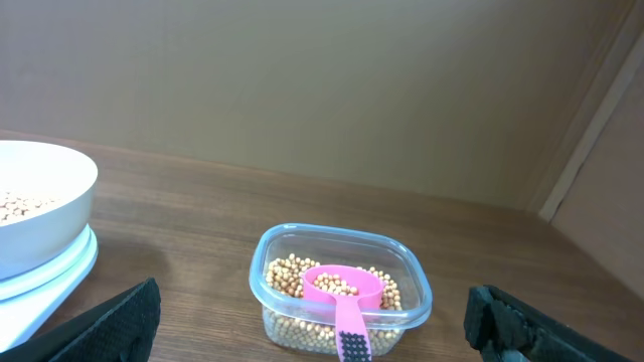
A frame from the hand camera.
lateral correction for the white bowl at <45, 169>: left
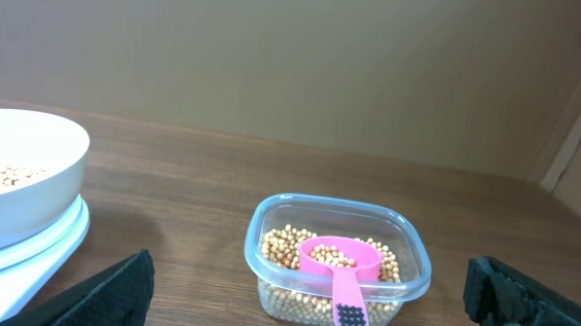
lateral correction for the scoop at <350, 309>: right
